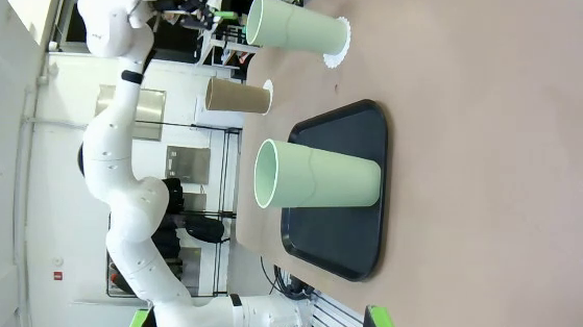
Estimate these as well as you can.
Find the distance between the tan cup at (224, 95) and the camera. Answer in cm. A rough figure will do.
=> 90 centimetres
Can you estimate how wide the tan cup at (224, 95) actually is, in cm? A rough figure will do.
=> 7 centimetres
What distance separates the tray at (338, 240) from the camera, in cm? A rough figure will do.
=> 60 centimetres
